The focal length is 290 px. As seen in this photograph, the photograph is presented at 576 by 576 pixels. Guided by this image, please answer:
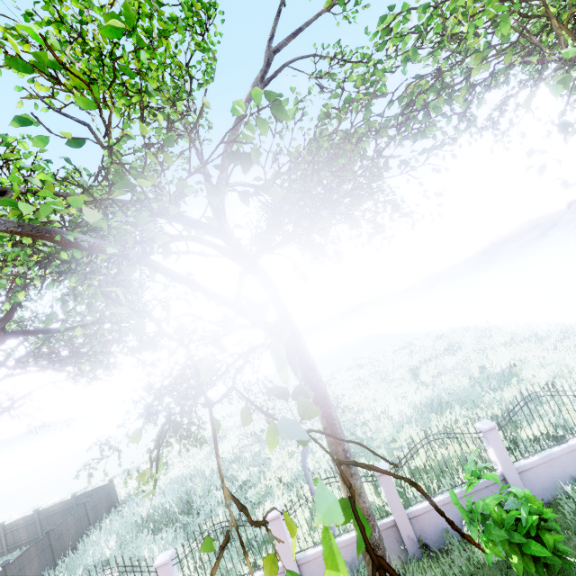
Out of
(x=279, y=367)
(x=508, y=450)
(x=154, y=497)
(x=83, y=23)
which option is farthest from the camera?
(x=154, y=497)

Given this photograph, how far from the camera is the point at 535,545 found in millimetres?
5824

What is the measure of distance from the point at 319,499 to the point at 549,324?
1175 inches

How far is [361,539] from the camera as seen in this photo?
1024 millimetres

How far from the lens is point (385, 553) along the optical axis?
267 inches

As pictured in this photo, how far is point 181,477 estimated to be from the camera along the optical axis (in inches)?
755

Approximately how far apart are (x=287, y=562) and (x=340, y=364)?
40199mm

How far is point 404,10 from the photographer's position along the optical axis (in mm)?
3422

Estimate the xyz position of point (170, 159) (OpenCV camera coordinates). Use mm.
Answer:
(-895, -978, 2195)

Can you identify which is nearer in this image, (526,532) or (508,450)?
(526,532)

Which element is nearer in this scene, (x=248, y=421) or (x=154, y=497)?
(x=248, y=421)

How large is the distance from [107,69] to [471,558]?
43.7ft

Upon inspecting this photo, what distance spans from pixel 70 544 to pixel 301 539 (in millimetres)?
14905

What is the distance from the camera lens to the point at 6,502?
40.3m

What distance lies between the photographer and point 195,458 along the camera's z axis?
980 inches

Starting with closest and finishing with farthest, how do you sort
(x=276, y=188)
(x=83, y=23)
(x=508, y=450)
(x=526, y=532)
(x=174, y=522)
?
1. (x=276, y=188)
2. (x=83, y=23)
3. (x=526, y=532)
4. (x=508, y=450)
5. (x=174, y=522)

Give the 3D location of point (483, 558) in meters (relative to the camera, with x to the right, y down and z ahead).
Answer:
(4.90, 6.77, 7.21)

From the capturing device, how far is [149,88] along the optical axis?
79.7 inches

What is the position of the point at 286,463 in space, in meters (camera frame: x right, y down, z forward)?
(-0.08, 10.20, 16.69)

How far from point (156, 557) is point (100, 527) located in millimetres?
9152

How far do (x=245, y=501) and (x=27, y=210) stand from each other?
15.9m

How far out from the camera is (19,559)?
13.3m

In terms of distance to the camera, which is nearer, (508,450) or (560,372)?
(508,450)
